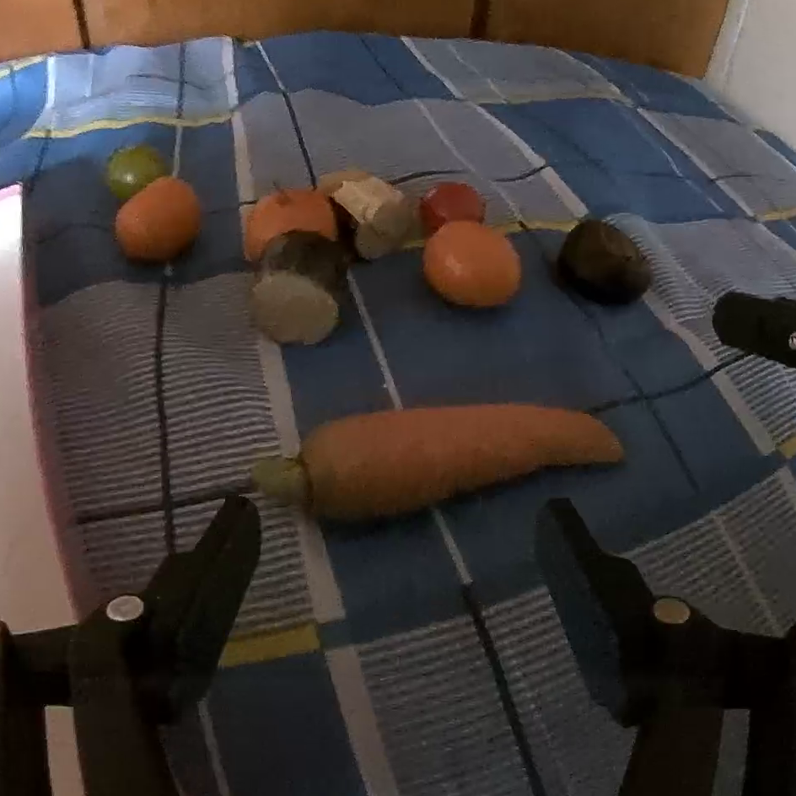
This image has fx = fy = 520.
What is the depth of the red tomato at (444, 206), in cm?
23.9
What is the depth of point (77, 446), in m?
0.150
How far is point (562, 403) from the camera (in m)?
0.179
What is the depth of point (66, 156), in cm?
25.8
